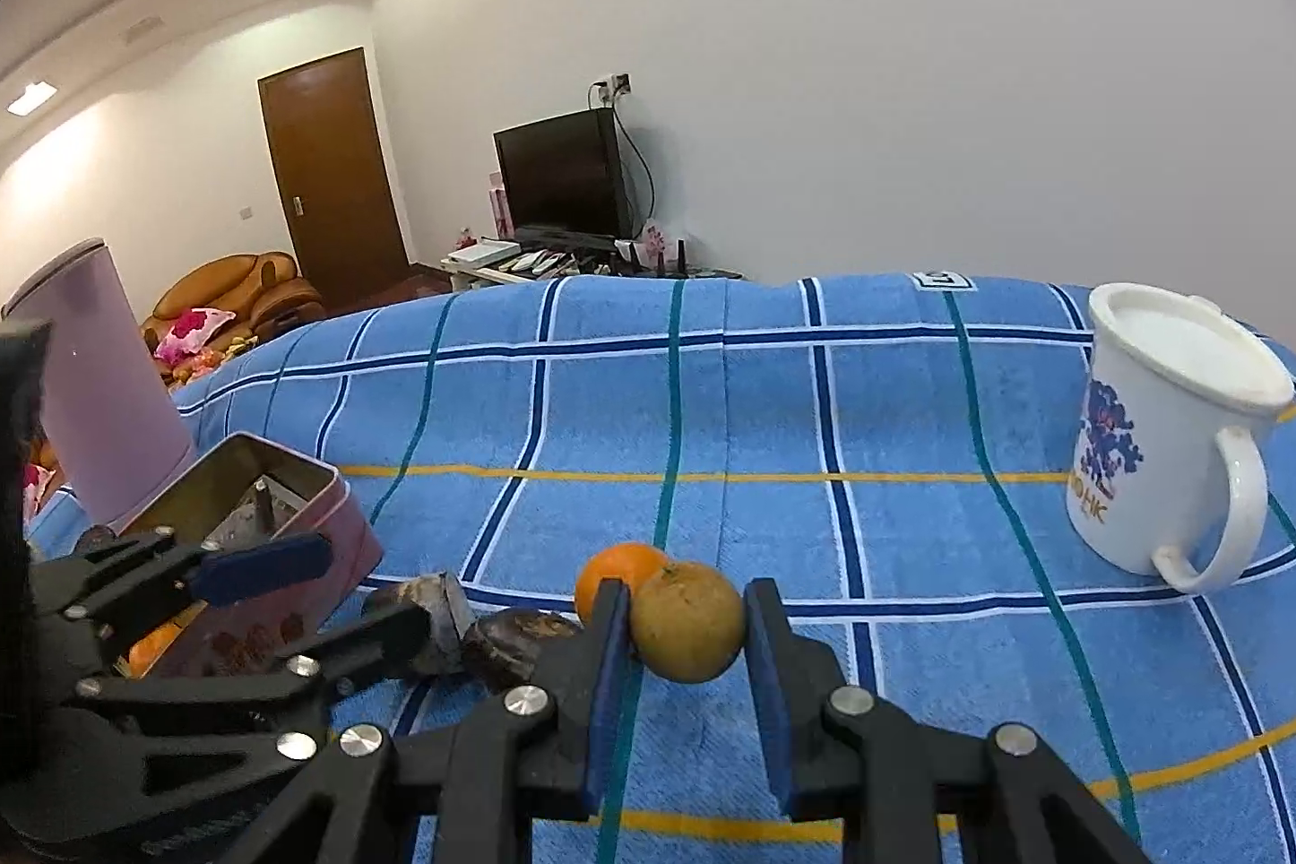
### Which is at less depth: the cloth at pixel 867,445 or the brownish-yellow fruit at pixel 687,615?
A: the brownish-yellow fruit
B: the cloth
A

### 5.6 cm of clearance, enough for the brownish-yellow fruit at pixel 687,615?
A: No
B: Yes
B

### For this image, determine the depth of the orange at pixel 628,563.
A: 52 cm
B: 17 cm
C: 10 cm
D: 30 cm
B

### how far apart the orange at pixel 628,563 and the cloth at pixel 867,445
A: 10 cm
B: 14 cm
B

